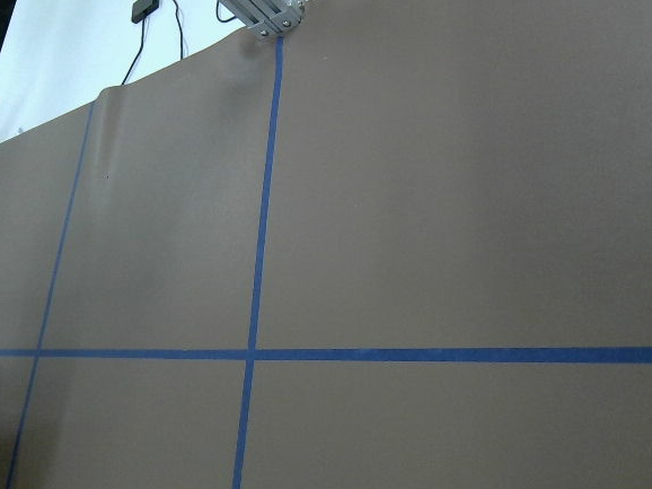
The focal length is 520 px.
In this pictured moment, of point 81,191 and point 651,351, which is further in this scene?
point 81,191

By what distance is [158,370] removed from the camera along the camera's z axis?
0.575 m

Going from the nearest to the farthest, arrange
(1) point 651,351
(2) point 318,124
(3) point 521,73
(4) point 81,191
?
(1) point 651,351 → (3) point 521,73 → (2) point 318,124 → (4) point 81,191

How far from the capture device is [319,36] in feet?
1.874

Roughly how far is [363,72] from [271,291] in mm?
237

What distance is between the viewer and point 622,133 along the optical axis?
36.6cm

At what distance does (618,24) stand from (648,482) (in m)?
0.318

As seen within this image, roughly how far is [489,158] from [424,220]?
0.071 meters

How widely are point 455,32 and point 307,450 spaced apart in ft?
1.284

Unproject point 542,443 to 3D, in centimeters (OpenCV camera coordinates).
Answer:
(14.2, 13.1, 34.3)

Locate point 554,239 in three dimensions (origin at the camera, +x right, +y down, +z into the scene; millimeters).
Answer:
(164, -3, 373)

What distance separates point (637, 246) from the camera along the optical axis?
0.342 metres

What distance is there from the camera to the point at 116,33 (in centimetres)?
110.2

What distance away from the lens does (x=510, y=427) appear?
35.7 cm

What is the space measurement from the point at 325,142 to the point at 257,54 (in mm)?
180

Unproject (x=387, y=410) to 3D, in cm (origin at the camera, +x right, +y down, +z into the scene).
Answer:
(4.8, 13.1, 41.1)

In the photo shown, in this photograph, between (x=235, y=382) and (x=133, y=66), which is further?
(x=133, y=66)

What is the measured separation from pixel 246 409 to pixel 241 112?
33.6 centimetres

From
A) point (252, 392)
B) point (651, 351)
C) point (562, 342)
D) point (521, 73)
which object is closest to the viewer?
point (651, 351)

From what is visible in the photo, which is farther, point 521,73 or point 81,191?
point 81,191

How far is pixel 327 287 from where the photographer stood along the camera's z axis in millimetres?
475

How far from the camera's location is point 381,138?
0.486m

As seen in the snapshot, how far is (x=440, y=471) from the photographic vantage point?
375mm
